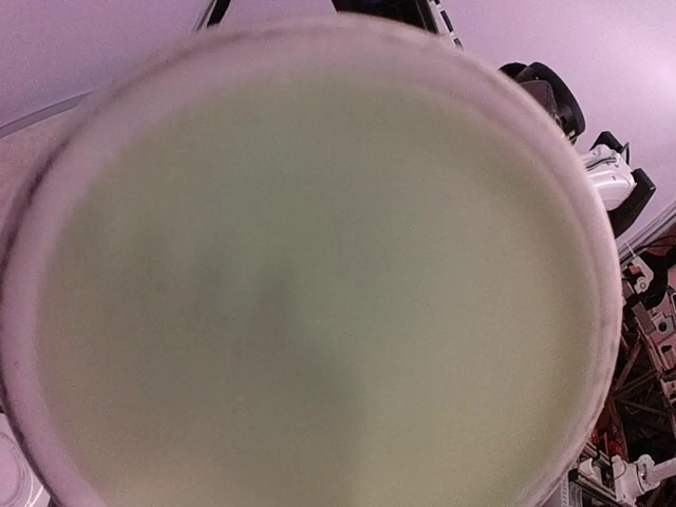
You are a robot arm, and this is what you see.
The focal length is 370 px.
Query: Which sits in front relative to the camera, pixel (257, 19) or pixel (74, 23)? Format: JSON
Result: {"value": "pixel (74, 23)"}
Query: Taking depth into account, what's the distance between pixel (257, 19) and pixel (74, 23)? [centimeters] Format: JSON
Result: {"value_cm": 38.1}
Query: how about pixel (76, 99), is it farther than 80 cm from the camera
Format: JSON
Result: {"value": false}
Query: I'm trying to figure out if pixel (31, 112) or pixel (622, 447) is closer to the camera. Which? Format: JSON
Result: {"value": "pixel (31, 112)"}
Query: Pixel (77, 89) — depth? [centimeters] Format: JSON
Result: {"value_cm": 47.9}
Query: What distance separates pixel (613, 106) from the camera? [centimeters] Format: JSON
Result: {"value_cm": 53.4}
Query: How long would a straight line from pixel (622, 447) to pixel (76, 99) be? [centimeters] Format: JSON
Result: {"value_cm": 402.2}
